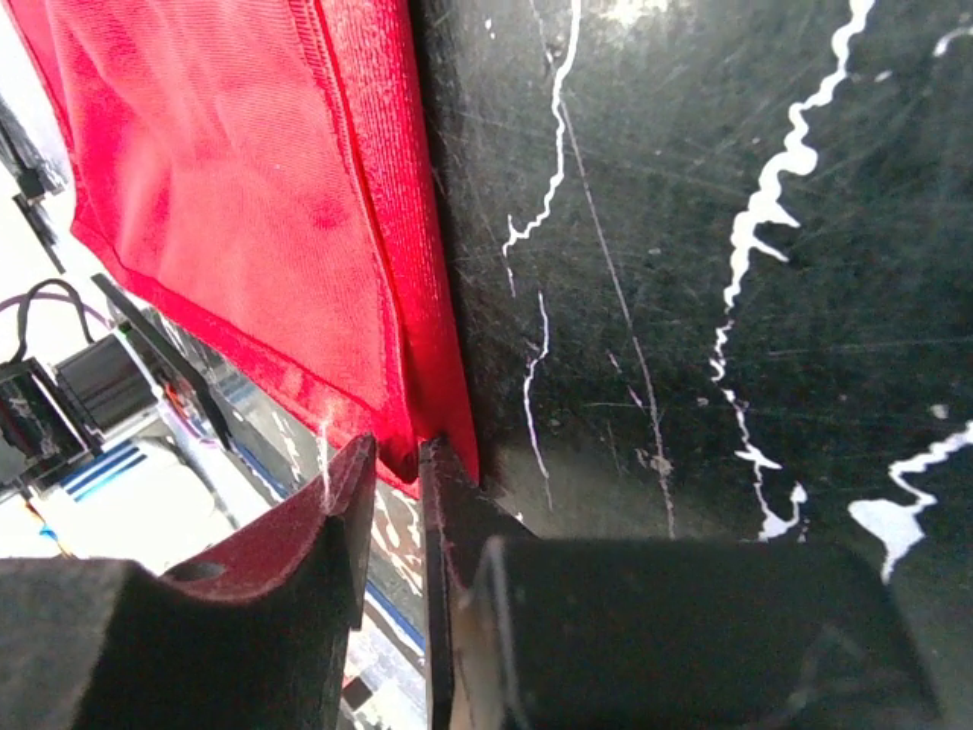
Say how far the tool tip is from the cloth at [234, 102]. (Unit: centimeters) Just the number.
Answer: 8.0
